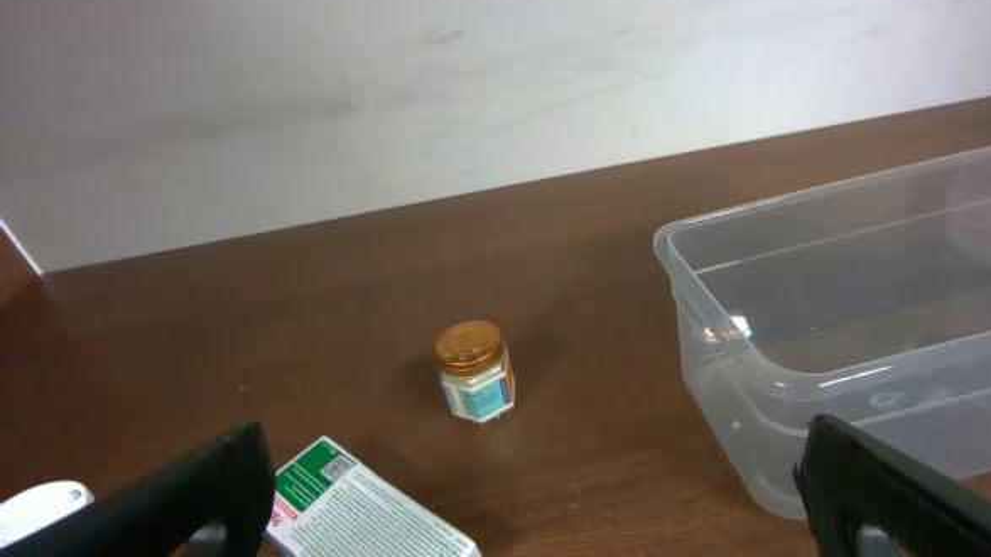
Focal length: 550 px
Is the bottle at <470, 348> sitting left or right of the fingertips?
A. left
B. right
A.

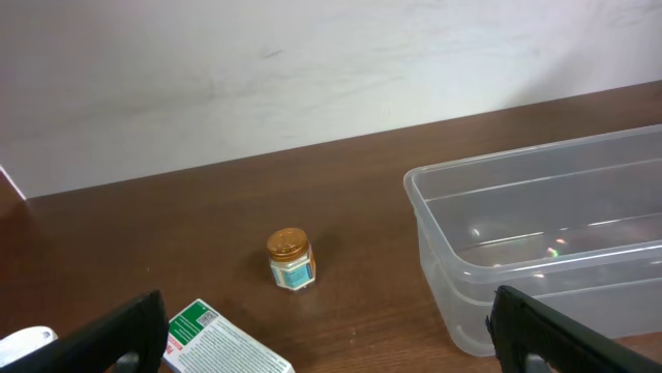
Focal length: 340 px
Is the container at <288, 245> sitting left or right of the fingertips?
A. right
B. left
B.

